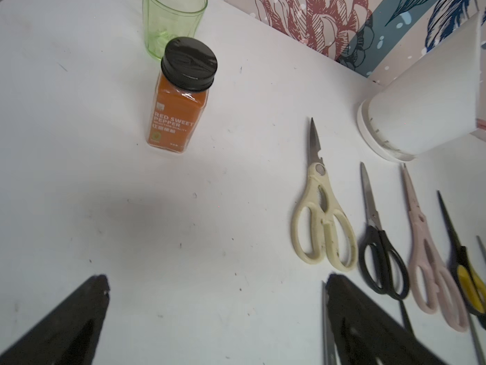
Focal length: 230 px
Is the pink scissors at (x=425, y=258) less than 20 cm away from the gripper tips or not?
No
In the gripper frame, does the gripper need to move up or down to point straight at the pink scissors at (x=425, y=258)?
Down
